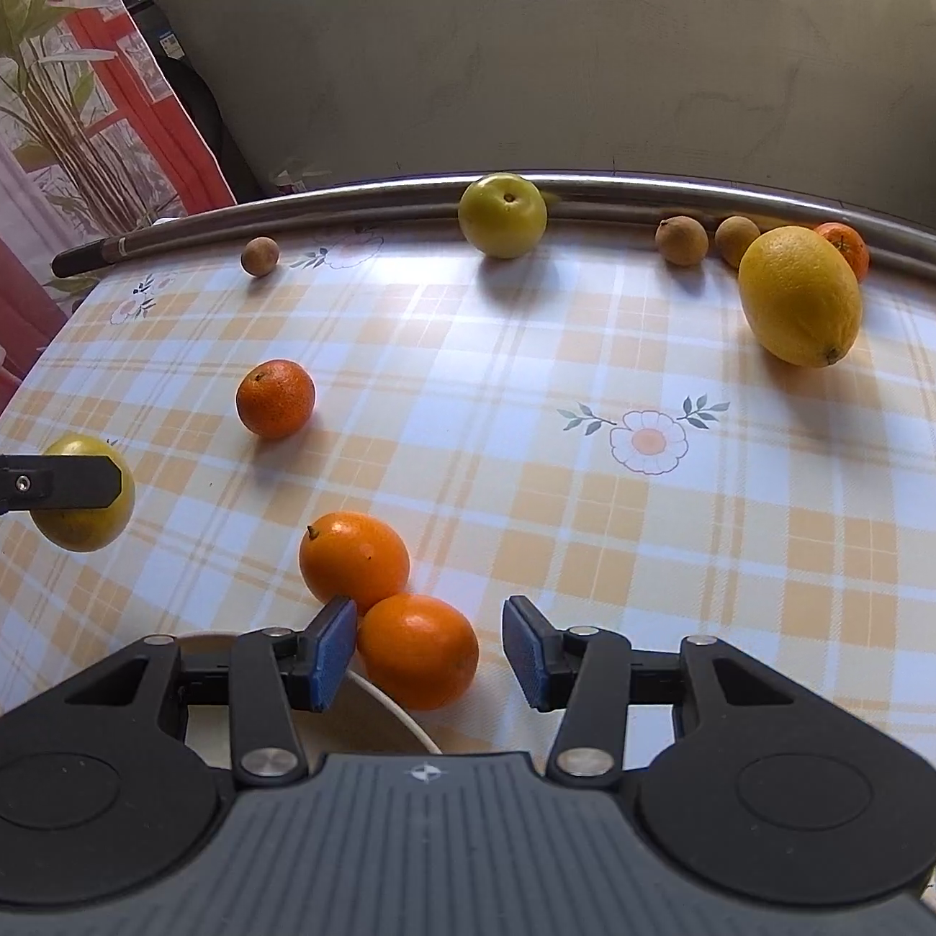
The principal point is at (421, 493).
where is the small mandarin relative to the camera? answer as x, y, z in cm, using x right, y down, z forward.
(-6.6, -3.5, 22.9)
What are the coordinates, in cm, of the small tangerine in a camera-centered frame with axes x right, y down, z forward?
(20.6, -11.2, 18.4)
Identify the large lemon and give its position relative to the camera as x, y, z in cm, using the axes x right, y down, z forward.
(14.4, -7.0, 16.1)
Determine the 3D coordinates of the green apple in the camera frame, defined as x right, y down, z forward, and express them in cm.
(3.9, -13.1, 24.7)
